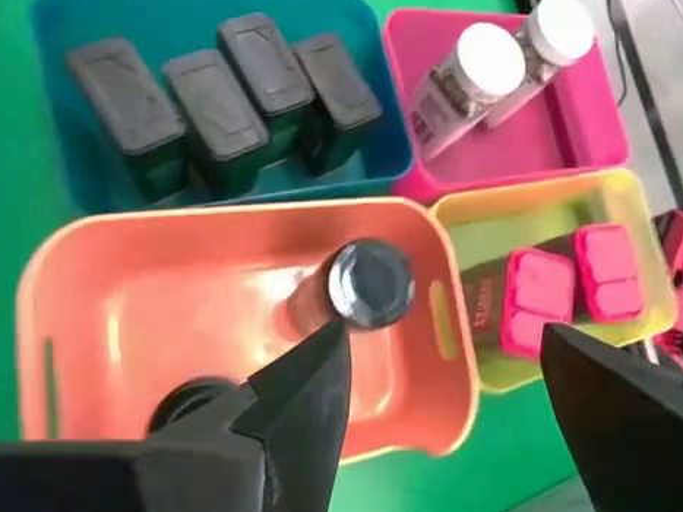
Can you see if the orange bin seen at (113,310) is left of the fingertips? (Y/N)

Y

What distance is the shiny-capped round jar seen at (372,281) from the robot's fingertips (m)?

0.121 m

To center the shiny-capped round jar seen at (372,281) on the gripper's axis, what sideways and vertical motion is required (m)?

left by 0.028 m; down by 0.034 m

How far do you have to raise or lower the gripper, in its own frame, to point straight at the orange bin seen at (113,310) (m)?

down by 0.069 m

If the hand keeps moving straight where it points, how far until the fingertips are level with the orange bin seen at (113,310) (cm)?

15.0 cm

